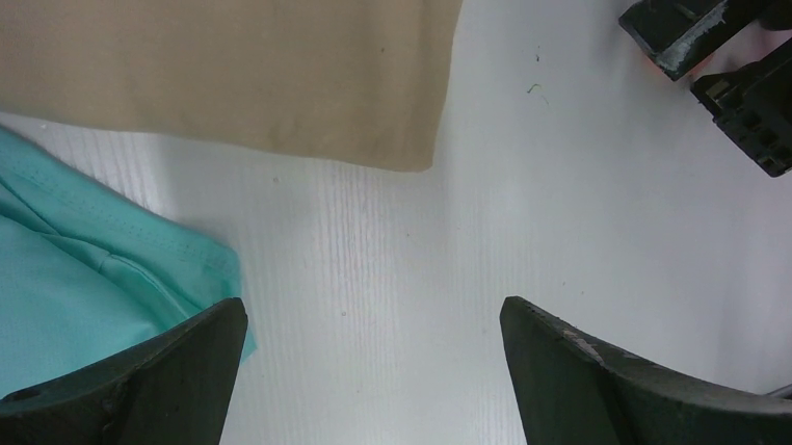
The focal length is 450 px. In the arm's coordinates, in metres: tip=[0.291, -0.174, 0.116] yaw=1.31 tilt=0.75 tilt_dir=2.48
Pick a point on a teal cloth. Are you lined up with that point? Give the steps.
Teal cloth: at (69, 275)
Going straight down, the gripper lands at: (307, 249)
Error right in the picture: about -0.109 m
Error up in the picture: about 0.001 m
Picture right, in the arm's axes = (cos(yaw), sin(yaw)) = (cos(1.31), sin(1.31)) = (0.258, 0.966)
Picture up, in the arm's axes = (-sin(yaw), cos(yaw)) = (-0.966, 0.258)
Move = error right * picture right + error up * picture up = -0.109 * (0.258, 0.966) + 0.001 * (-0.966, 0.258) = (-0.029, -0.105) m
Target = tip + move = (0.291, -0.174) + (-0.029, -0.105) = (0.262, -0.279) m
Distance to move = sqrt((-0.029)^2 + (-0.105)^2) = 0.109 m
Lined up (within 0.02 m)? 0.109 >= 0.02, so no
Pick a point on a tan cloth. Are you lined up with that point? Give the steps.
Tan cloth: at (292, 77)
Going straight down, the gripper lands at: (307, 249)
Error right in the picture: about -0.009 m
Error up in the picture: about 0.087 m
Picture right, in the arm's axes = (cos(yaw), sin(yaw)) = (cos(1.31), sin(1.31)) = (0.258, 0.966)
Picture up, in the arm's axes = (-sin(yaw), cos(yaw)) = (-0.966, 0.258)
Move = error right * picture right + error up * picture up = -0.009 * (0.258, 0.966) + 0.087 * (-0.966, 0.258) = (-0.086, 0.014) m
Target = tip + move = (0.291, -0.174) + (-0.086, 0.014) = (0.205, -0.160) m
Distance to move = sqrt((-0.086)^2 + 0.014^2) = 0.087 m
Lined up (within 0.02 m)? 0.087 >= 0.02, so no
